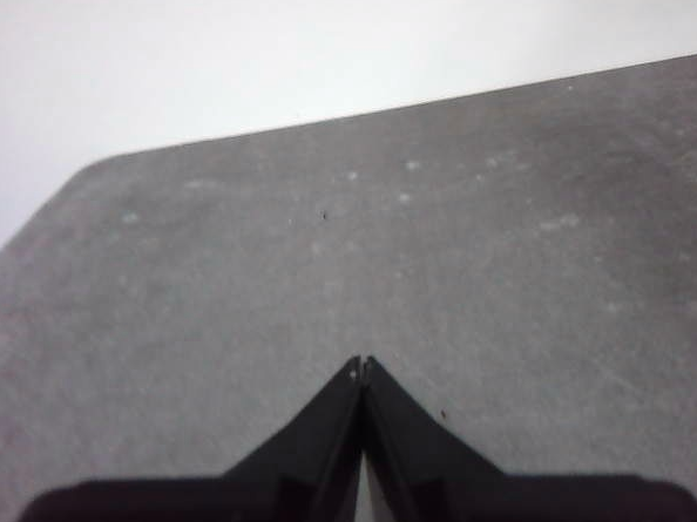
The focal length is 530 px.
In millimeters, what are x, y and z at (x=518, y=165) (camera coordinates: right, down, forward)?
(163, -92, 511)

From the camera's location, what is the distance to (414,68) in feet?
2.27

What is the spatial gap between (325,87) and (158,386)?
484 mm

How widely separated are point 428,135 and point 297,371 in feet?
1.25

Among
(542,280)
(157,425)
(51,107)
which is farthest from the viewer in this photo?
(51,107)

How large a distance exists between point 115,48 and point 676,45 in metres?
0.71

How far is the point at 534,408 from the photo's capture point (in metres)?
0.28

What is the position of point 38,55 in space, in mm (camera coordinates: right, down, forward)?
(-387, -256, 680)

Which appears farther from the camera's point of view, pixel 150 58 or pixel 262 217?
pixel 150 58

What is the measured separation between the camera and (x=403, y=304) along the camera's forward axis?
36.7 centimetres

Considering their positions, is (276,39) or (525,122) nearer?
(525,122)

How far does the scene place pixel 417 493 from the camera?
70mm

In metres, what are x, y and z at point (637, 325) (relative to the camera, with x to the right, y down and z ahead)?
(0.171, 0.038, 0.312)

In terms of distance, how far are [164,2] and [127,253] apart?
1.105 ft

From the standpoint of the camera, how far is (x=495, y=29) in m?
0.67

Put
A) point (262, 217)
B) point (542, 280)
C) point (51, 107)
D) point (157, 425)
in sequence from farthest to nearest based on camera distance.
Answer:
point (51, 107) > point (262, 217) > point (542, 280) > point (157, 425)

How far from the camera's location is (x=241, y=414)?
310 mm

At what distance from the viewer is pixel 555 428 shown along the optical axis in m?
0.26

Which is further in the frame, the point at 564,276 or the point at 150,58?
the point at 150,58

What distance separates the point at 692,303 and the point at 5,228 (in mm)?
855

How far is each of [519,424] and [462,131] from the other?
41.3 centimetres

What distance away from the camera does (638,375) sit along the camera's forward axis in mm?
281

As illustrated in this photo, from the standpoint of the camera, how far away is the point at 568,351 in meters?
0.30
